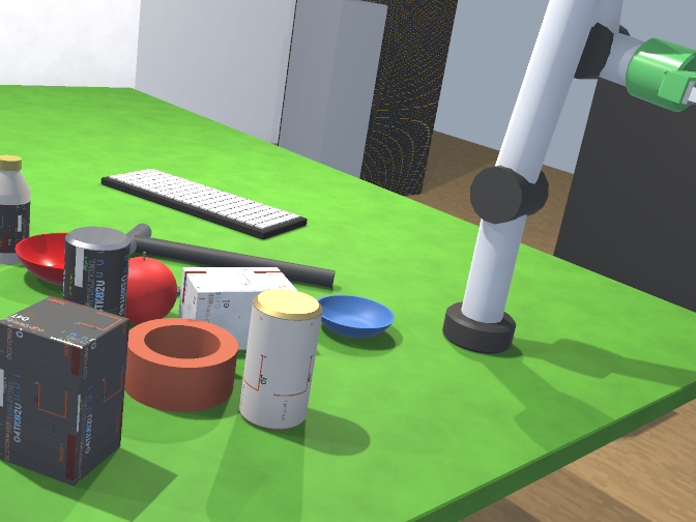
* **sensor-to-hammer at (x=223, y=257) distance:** 115 cm.
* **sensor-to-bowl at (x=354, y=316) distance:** 106 cm.
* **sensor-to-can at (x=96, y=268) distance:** 83 cm.
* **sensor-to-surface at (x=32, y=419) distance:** 65 cm.
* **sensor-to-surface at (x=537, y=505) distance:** 182 cm.
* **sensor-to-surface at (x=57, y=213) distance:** 127 cm.
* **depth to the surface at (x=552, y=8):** 91 cm.
